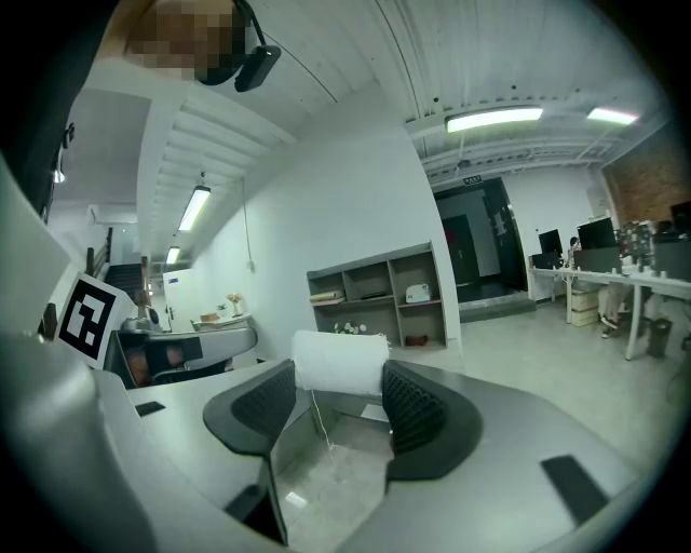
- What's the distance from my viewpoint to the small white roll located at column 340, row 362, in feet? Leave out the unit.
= 0.3
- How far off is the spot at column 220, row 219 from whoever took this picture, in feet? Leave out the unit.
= 7.2
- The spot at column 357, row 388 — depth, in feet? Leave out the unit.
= 0.3
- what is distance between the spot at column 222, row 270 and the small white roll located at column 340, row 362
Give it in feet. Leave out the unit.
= 9.3
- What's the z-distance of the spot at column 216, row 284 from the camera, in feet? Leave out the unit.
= 7.9
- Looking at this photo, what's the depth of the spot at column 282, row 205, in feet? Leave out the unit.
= 4.8
